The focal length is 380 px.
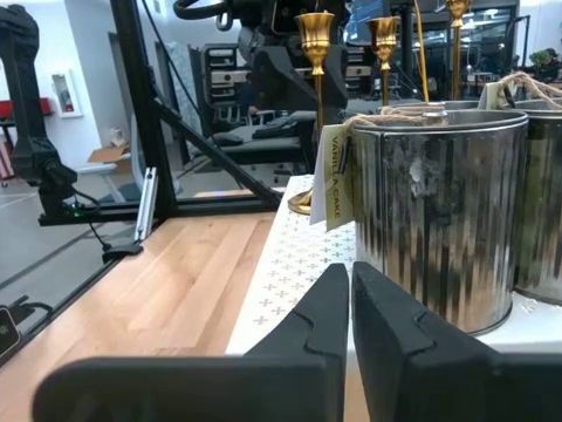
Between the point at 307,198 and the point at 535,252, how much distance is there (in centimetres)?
20.7

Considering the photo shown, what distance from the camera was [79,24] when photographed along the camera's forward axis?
4.526m

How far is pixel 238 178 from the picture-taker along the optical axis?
775 mm

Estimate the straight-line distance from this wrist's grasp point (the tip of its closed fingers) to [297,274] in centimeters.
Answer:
12.6

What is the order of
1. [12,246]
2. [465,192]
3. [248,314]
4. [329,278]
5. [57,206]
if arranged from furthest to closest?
[12,246]
[57,206]
[248,314]
[465,192]
[329,278]

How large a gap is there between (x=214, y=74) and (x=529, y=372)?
373 millimetres

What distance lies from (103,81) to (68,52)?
47.9cm

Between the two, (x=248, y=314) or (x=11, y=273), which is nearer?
(x=248, y=314)

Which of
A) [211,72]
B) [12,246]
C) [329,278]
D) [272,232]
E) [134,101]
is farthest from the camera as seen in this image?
[12,246]

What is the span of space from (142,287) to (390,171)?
466 mm

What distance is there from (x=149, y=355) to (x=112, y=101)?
5.239 metres

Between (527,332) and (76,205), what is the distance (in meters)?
0.878

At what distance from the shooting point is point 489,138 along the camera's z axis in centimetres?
13.1

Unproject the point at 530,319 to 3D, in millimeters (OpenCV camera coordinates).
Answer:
(114, 49, 162)

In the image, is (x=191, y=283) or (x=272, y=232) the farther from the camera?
(x=191, y=283)

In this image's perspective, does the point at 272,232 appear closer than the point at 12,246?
Yes

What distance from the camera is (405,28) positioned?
51.89 inches

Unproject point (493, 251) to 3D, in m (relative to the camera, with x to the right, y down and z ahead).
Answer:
(0.086, 0.016, 0.146)

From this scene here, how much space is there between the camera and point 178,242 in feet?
2.222

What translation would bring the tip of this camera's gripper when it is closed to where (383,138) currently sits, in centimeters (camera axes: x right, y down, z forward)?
(2.0, -4.7, 3.8)

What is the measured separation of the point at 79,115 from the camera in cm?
468.4

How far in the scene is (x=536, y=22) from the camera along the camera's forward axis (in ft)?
13.352

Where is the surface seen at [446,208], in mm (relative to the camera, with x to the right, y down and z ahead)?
(63, -1, 140)

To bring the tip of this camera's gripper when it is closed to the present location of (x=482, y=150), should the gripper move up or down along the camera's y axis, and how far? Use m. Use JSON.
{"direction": "up", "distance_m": 0.041}

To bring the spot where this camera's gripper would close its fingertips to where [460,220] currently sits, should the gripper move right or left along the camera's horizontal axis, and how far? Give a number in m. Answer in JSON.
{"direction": "right", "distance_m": 0.049}

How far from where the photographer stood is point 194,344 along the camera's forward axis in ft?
1.318

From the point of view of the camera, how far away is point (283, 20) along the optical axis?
371 mm
